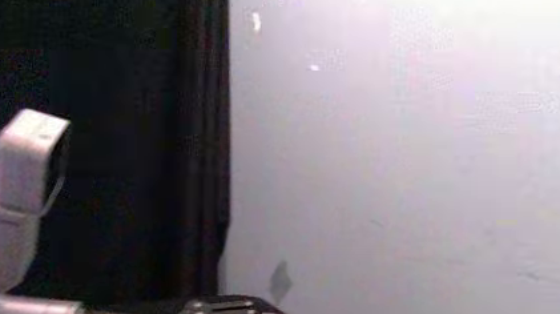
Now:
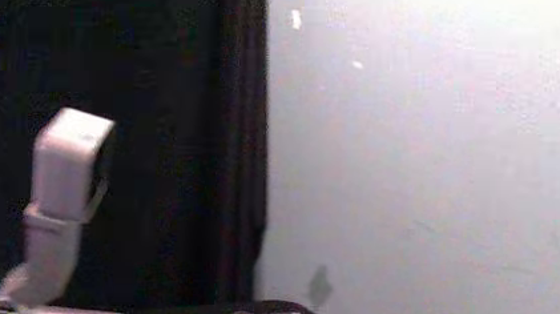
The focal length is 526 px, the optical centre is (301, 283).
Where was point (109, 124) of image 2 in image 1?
[65, 124]
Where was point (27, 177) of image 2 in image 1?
out of view
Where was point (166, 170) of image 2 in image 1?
[130, 168]
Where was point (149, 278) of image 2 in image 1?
[113, 274]
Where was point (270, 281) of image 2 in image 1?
[234, 276]
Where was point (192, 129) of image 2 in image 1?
[155, 127]
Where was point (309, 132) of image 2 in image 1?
[269, 131]
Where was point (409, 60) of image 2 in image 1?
[360, 64]
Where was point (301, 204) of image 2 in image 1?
[262, 201]
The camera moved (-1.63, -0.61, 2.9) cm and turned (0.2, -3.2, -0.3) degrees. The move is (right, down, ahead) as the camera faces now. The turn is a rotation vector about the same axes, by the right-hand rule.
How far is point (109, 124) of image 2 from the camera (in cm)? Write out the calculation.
In image 1: (65, 124)
Lens distortion: small
Without the rotation = (65, 124) rotated by (-0.2, 3.2, 0.3) degrees = (100, 128)
Parallax in x = 100 − 109 = -9 px, too small to triangulate
Depth ≈ 25.4 cm
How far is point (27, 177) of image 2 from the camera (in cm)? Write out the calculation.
In image 1: out of view, so can't triangulate
Depth ≈ 84.0 cm
